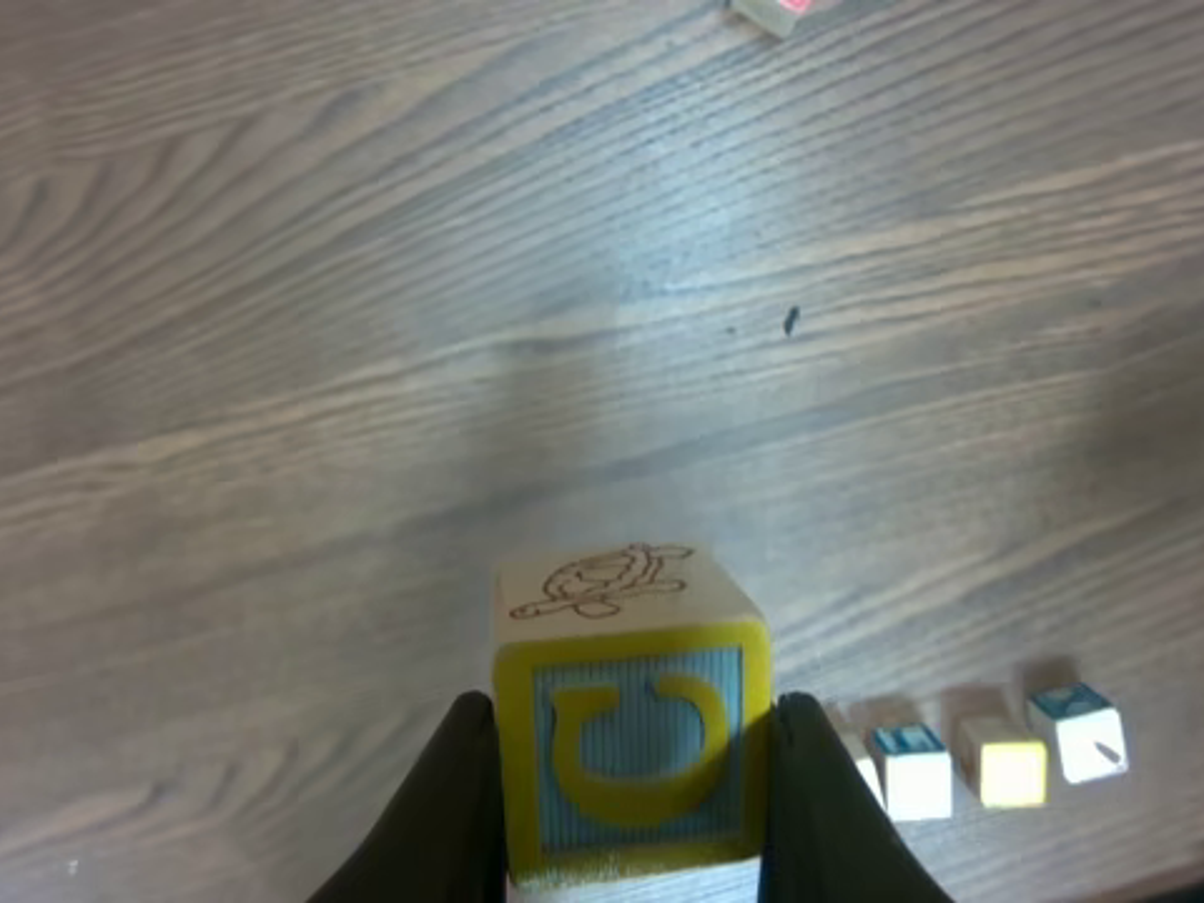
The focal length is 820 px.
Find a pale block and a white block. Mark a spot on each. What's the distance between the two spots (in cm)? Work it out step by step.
Pale block: pixel (1002, 751), depth: about 37.7 cm
White block: pixel (916, 763), depth: about 37.6 cm
Offset in the image plane: about 4.0 cm
Depth offset = 37.7 - 37.6 = 0.1 cm
Distance = sqrt(offset in the image plane^2 + depth offset^2) = sqrt(4.0^2 + 0.1^2) = 4.0 cm
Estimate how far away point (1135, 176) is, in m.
0.373
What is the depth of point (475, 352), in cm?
37.4
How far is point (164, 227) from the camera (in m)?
0.362
